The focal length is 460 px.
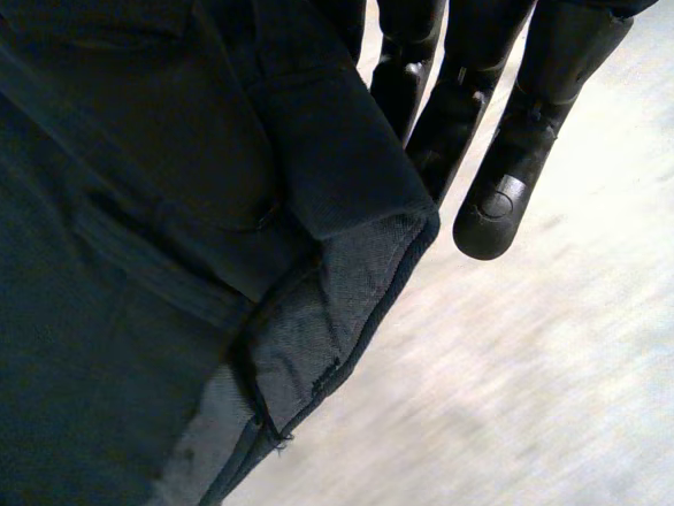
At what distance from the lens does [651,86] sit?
16.29 inches

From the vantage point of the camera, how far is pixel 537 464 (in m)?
0.400

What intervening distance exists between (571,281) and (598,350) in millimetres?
66

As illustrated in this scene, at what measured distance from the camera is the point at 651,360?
1.303 ft

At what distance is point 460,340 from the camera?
41.6cm

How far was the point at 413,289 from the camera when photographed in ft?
1.395

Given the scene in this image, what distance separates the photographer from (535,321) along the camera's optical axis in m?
0.412

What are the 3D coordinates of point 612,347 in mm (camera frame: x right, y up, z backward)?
(248, -85, -402)

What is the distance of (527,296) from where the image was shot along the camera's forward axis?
414 mm

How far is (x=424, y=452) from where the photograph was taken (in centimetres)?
40.9

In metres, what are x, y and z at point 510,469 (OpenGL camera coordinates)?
(0.154, -0.193, -0.401)

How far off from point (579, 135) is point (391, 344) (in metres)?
0.265

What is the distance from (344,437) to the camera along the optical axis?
41.9cm

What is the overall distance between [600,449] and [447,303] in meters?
0.184

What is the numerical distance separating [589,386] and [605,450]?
0.055 m

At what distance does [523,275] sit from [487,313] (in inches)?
1.93

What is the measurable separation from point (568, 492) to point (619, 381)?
0.108 meters

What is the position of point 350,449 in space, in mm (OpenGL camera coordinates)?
(12, -180, -417)
